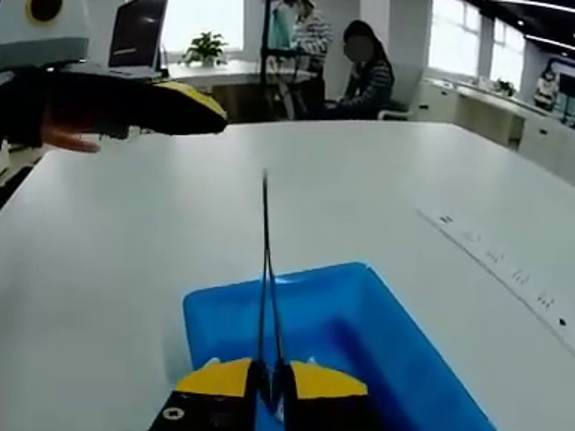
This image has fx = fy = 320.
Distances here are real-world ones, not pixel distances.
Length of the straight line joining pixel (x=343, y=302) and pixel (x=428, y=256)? 0.144 metres
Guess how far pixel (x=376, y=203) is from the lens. 0.402 metres
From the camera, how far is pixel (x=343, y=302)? 0.212 metres
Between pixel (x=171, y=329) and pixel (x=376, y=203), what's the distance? 0.294 metres
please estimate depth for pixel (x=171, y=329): 0.210 metres
